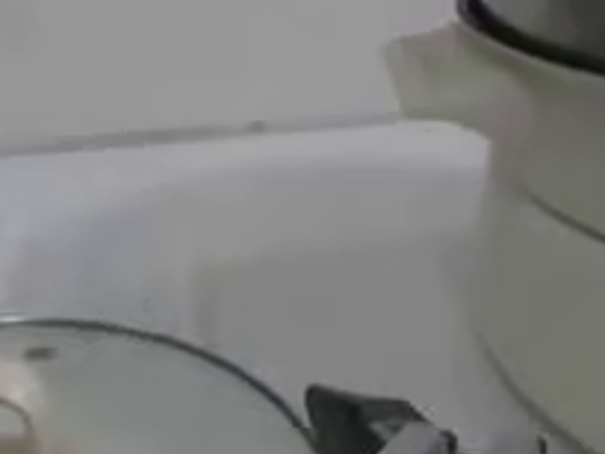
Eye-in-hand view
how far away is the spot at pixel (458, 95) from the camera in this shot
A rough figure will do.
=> 0.36m
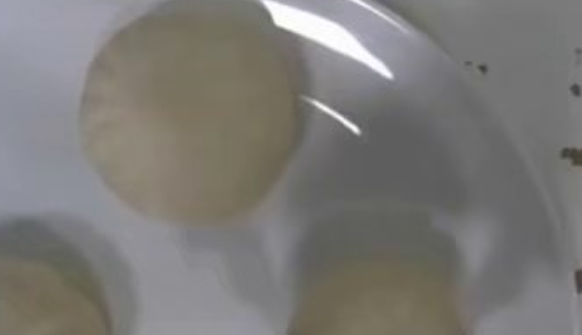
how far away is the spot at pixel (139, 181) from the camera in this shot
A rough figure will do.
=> 0.22m
